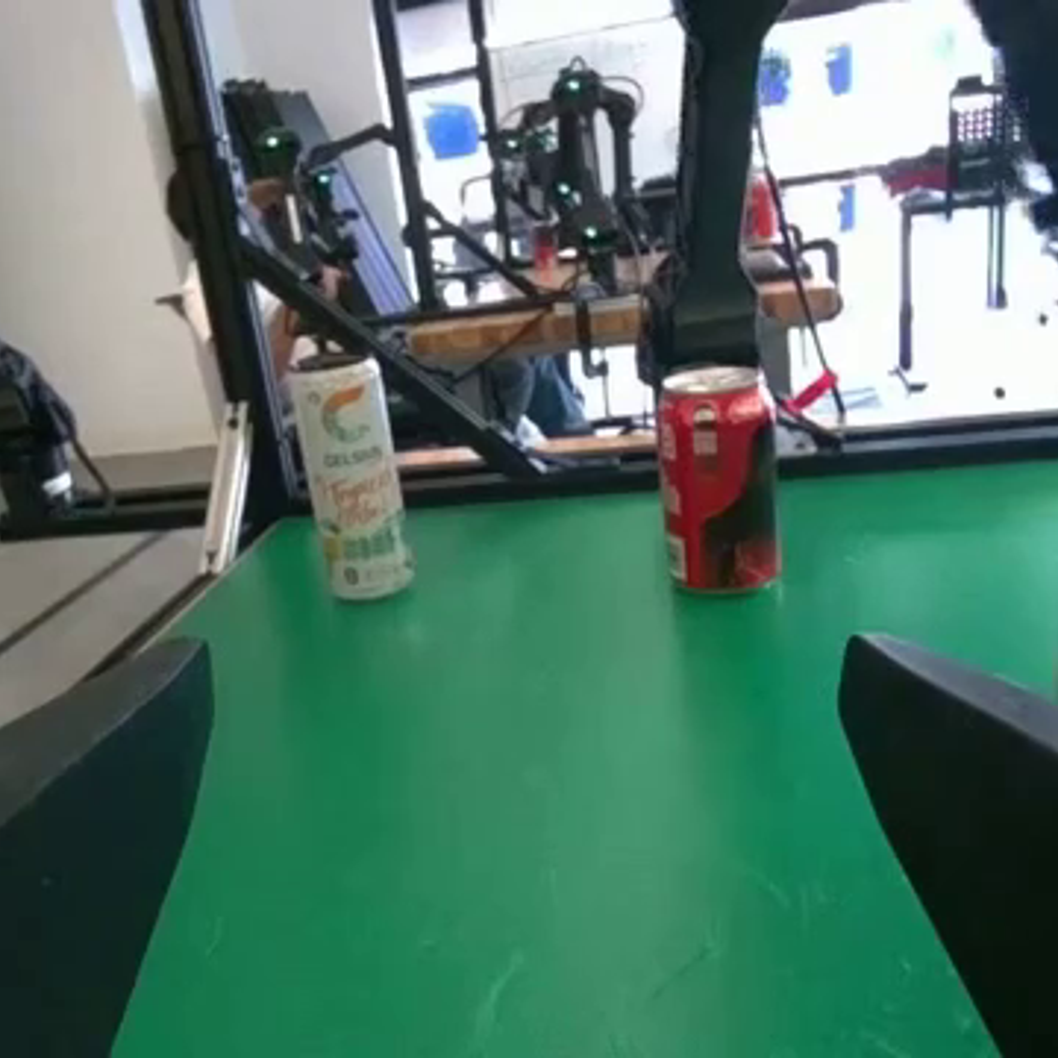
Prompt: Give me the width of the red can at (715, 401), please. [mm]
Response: 63

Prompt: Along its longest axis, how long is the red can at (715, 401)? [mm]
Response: 130

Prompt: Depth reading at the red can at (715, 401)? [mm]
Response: 529

